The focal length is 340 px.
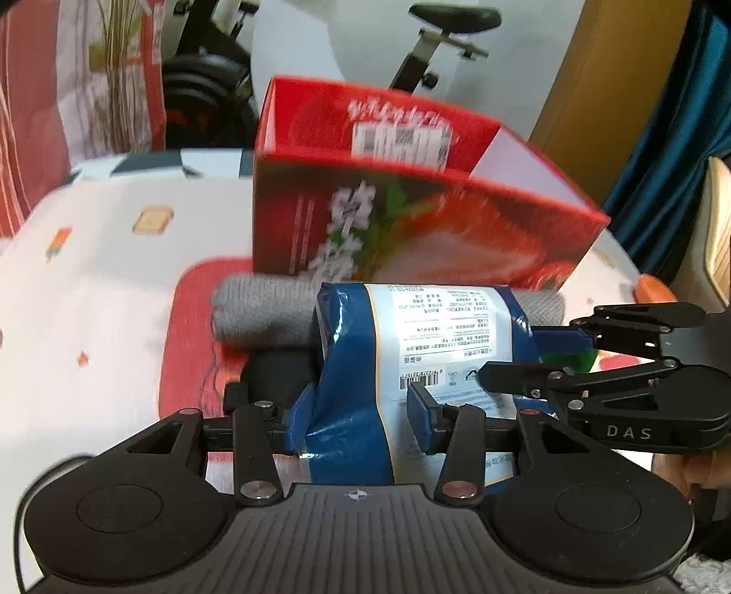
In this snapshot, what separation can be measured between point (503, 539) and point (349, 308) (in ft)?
0.39

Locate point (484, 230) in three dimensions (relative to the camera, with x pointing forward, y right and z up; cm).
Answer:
(23.9, 9.4, 5.7)

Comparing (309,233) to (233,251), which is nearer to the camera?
(309,233)

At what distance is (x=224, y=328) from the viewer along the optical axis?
19.8 cm

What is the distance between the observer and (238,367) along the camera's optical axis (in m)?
0.22

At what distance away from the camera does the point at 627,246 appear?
2.341 feet

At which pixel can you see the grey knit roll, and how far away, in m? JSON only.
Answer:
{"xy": [265, 315], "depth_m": 0.208}

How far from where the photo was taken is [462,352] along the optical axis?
0.544ft

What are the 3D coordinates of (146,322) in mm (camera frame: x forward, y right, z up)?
(227, -164, -12)

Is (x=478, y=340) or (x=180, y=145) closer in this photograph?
(x=478, y=340)

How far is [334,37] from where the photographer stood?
850mm

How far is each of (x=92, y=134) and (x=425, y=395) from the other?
1.999ft

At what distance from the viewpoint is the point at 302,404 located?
0.12 metres

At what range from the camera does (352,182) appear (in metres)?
0.19

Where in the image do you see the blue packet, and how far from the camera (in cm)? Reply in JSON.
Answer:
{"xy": [411, 347], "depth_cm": 15.8}

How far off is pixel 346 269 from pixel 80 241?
281 mm

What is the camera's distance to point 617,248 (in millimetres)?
528

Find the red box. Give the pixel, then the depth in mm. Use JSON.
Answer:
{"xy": [411, 229], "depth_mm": 228}

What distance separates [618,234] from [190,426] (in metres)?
1.07

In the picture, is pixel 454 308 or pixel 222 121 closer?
pixel 454 308
